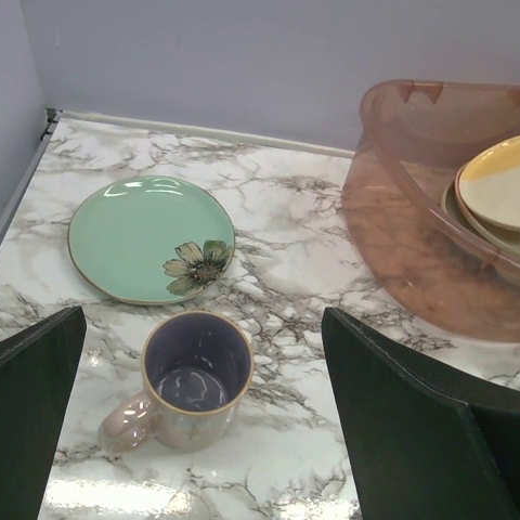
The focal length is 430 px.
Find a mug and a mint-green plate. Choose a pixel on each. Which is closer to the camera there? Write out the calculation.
Mug: at (197, 360), depth ≈ 38.6 cm
Mint-green plate: at (151, 238), depth ≈ 52.5 cm
Depths: 38.6 < 52.5
Answer: mug
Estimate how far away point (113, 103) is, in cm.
67.5
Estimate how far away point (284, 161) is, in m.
0.661
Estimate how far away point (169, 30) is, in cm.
57.8
